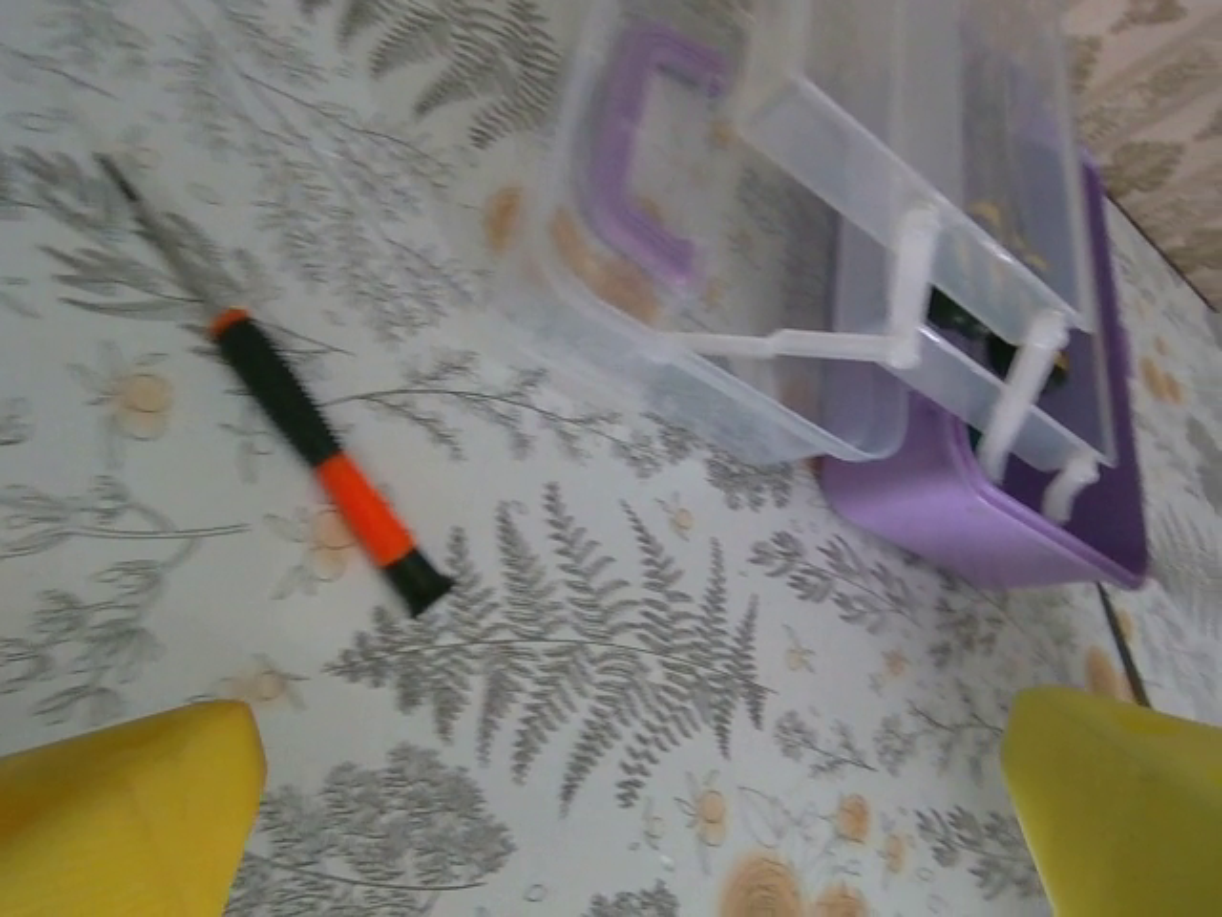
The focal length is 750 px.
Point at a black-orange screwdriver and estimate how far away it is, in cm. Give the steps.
Pixel: (243, 342)
Edges: (110, 157), (433, 600)
Size in pixels = sqrt((433 - 110)^2 + (600 - 157)^2) = 548 px
Physical size: about 14.6 cm
Distance from the camera = focal length * physical size / size in pixels = 750 * 14.6 / 548 = 20.0 cm
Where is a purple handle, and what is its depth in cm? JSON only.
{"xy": [652, 46], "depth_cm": 33.4}
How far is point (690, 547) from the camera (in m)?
0.275
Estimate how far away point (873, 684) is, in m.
0.314
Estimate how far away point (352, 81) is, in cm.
24.3
